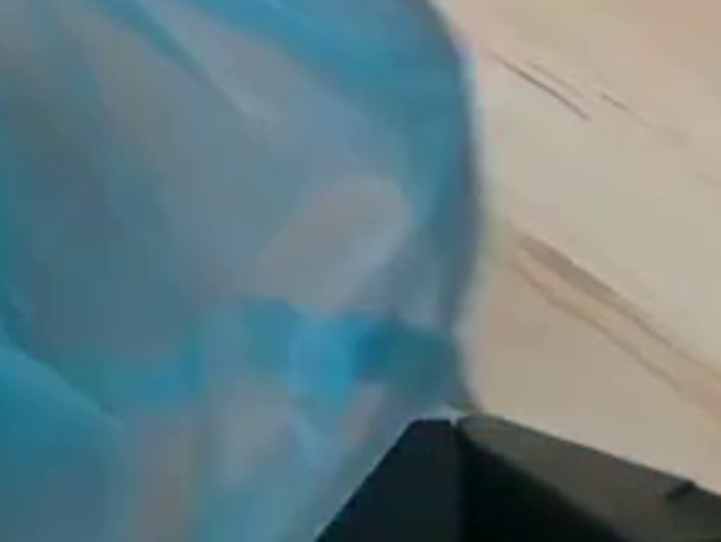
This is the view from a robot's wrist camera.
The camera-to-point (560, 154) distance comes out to 30 cm.
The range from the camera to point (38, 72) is 30 cm.
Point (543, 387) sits 31 cm from the camera.
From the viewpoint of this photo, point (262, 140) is 30 cm away.
